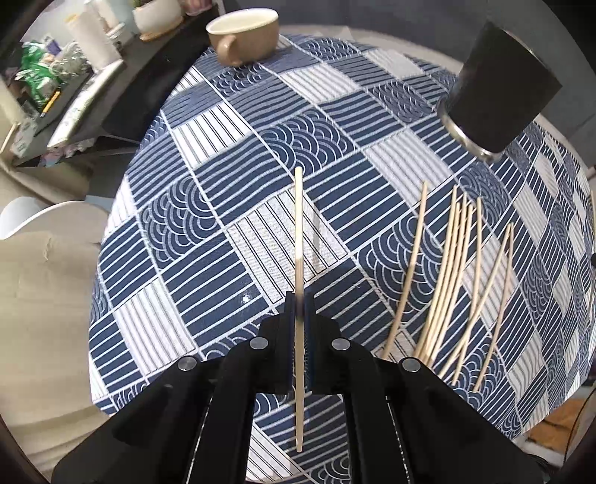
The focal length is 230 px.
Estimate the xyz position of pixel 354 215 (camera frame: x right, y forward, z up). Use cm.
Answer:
(4.9, 18.9, 2.3)

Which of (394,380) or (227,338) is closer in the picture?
(394,380)

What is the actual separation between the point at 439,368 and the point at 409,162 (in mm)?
201

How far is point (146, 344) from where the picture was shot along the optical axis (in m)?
0.160

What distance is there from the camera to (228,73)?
24.7 centimetres

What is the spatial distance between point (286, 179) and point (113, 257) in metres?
0.194

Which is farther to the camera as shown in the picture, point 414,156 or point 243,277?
point 414,156

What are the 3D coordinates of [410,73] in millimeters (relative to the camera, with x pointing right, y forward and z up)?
(177, 252, 265)

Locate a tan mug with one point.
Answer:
[244, 35]

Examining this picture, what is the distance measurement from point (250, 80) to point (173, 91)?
119mm

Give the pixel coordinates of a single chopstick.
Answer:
(298, 231)

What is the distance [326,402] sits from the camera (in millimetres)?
149

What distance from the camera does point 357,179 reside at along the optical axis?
0.198 m

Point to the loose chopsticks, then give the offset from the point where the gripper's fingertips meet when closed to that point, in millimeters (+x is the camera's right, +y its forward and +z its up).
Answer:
(452, 282), offset (139, 39, -1)

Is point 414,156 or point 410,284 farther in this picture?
point 414,156

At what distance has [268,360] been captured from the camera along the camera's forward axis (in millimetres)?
71

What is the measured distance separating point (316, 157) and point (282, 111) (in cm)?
7.3

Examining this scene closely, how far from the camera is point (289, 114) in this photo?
8.65 inches

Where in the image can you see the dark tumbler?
(499, 86)

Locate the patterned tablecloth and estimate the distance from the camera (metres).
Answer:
(223,208), 0.192 metres

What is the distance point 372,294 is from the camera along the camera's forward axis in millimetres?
172

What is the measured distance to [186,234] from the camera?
0.610ft
